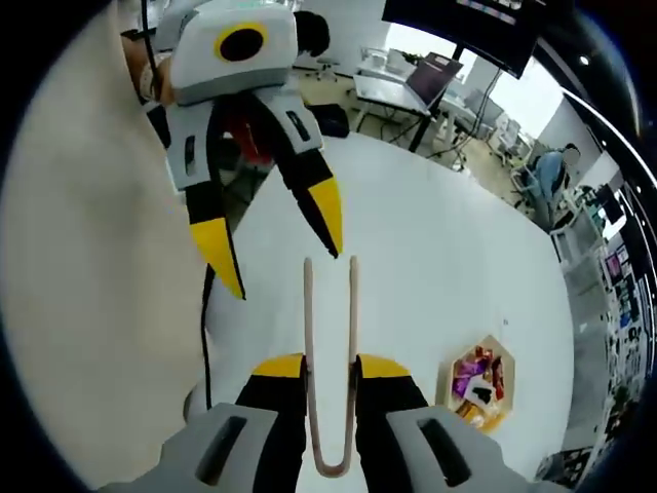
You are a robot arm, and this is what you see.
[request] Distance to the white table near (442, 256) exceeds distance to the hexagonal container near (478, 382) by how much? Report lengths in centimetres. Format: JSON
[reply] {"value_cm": 14.3}
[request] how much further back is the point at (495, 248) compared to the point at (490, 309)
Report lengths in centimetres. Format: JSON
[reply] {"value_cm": 10.1}
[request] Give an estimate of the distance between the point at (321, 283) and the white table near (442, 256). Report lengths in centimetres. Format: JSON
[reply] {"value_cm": 26.2}
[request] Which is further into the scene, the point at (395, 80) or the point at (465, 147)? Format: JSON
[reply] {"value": "point at (465, 147)"}
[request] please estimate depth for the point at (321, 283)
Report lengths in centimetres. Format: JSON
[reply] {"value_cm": 33.1}
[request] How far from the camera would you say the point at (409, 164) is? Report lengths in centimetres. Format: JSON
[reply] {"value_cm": 55.6}
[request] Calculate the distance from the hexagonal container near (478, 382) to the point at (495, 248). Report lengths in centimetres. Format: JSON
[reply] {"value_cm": 36.6}
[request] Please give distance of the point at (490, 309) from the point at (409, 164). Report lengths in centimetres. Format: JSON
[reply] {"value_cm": 43.7}
